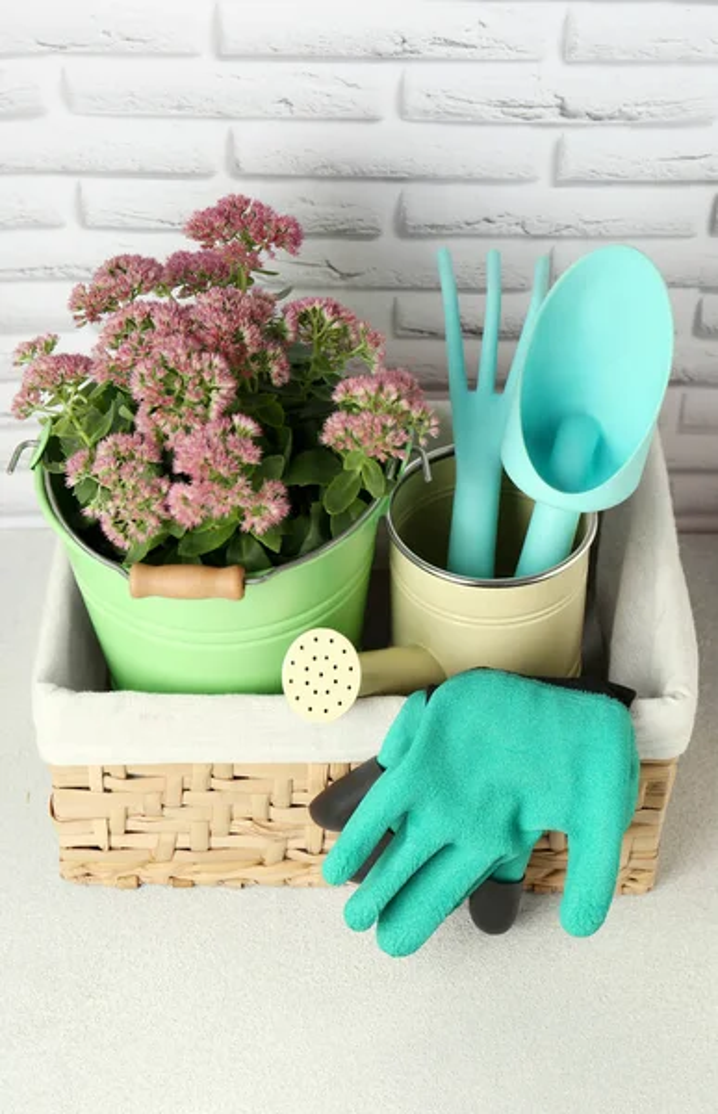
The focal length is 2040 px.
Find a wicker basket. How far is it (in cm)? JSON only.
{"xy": [251, 745], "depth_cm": 120.2}
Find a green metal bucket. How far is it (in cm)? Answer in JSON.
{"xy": [217, 624], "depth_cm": 118.9}
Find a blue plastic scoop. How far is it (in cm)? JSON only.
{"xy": [589, 398], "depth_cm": 122.8}
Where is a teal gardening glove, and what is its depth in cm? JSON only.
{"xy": [488, 801], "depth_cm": 116.8}
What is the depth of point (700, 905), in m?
1.29
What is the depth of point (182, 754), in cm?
120.4
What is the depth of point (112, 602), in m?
1.20
